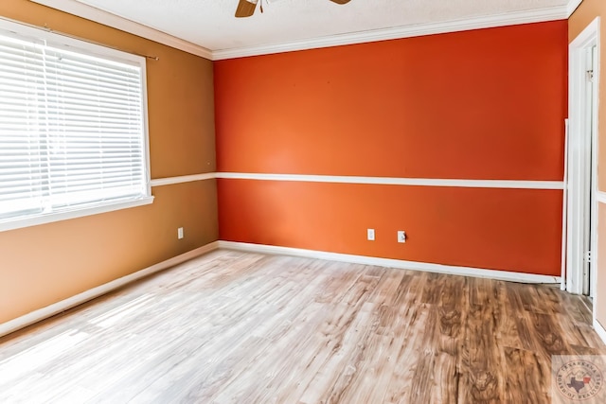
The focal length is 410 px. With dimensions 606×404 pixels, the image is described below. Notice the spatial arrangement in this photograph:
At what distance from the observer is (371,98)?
13.8 feet

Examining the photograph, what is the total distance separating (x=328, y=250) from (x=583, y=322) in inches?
96.2

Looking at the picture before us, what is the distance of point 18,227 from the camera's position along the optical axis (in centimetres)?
288

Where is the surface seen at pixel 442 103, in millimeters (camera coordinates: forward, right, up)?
(3922, 1338, 943)

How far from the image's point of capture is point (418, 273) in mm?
4055

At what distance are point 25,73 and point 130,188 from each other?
1.28 m

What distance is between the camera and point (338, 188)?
449 centimetres

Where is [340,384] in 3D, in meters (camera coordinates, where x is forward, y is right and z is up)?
(2.19, 0.20, -0.98)

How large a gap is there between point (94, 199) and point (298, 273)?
199 cm

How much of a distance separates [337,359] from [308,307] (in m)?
0.82

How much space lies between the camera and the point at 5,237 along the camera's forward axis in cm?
283

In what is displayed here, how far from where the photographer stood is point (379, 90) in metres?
4.17

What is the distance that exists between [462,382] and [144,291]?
2690mm

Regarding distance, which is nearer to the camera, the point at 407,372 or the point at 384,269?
the point at 407,372

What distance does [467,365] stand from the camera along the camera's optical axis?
92.4 inches

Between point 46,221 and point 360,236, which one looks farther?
point 360,236

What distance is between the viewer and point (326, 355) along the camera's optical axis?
2.50 meters

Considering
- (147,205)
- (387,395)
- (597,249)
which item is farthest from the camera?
(147,205)

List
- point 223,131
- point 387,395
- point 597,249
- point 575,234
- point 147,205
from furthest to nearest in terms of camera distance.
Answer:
point 223,131 > point 147,205 > point 575,234 > point 597,249 > point 387,395

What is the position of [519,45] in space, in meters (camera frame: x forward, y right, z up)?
(3.61, 1.91, 1.38)

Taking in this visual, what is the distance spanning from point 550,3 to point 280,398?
141 inches

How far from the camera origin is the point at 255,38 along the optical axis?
4328 millimetres

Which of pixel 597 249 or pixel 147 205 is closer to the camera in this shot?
pixel 597 249
